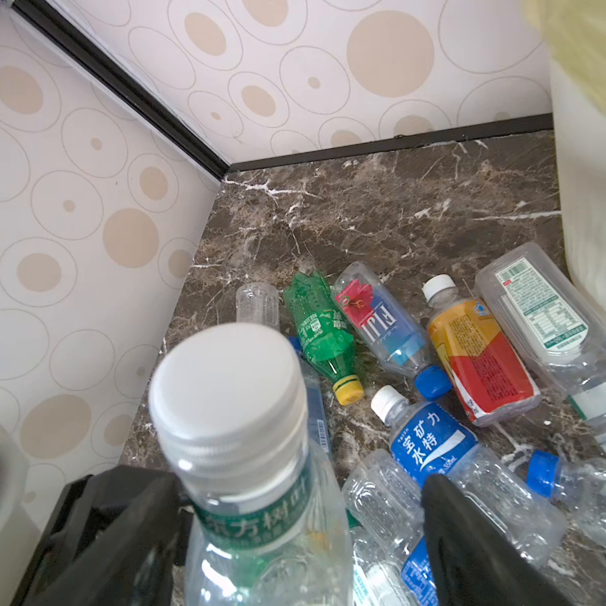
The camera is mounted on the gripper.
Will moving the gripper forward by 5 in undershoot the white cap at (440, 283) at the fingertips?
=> Yes.
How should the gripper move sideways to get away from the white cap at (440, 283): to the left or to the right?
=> Left.
